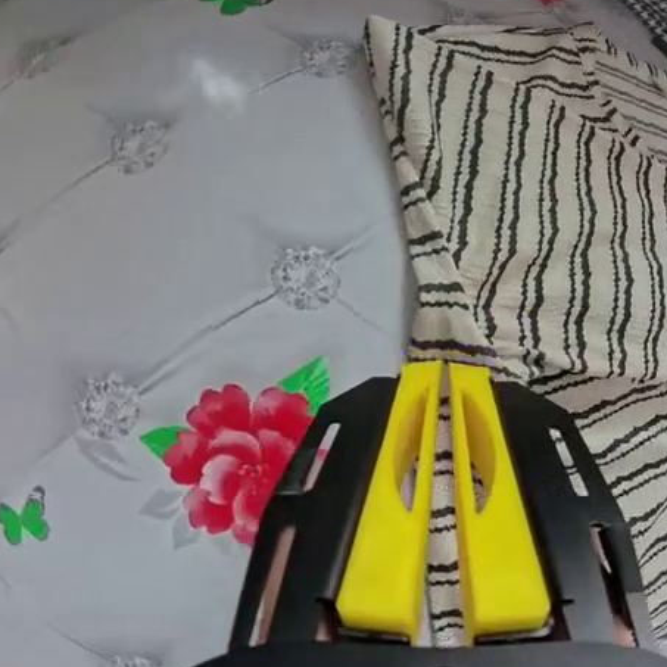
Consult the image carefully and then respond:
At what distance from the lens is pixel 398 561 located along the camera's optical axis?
6.6 centimetres

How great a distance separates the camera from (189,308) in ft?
0.649

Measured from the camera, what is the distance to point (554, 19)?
0.865 ft

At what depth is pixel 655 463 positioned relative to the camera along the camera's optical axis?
0.675 ft

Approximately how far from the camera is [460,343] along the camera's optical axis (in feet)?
0.639

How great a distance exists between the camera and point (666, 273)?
21.2cm

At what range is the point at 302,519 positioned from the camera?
0.076 meters

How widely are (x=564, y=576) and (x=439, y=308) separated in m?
0.156

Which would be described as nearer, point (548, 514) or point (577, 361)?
point (548, 514)

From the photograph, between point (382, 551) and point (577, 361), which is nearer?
point (382, 551)

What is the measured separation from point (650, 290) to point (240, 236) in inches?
9.55

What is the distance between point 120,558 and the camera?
0.569 ft

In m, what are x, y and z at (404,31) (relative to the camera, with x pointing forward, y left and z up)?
(0.210, -0.030, 0.179)

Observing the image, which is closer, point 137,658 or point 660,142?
point 137,658

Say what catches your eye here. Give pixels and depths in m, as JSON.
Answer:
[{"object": "shirt", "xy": [610, 237], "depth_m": 0.216}, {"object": "quilted white bed", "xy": [111, 237], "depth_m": 0.199}]

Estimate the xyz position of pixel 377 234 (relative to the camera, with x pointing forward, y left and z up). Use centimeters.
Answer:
(21.3, -2.1, 5.1)

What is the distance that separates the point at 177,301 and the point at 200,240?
1.23 inches

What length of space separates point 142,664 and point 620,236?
372 mm
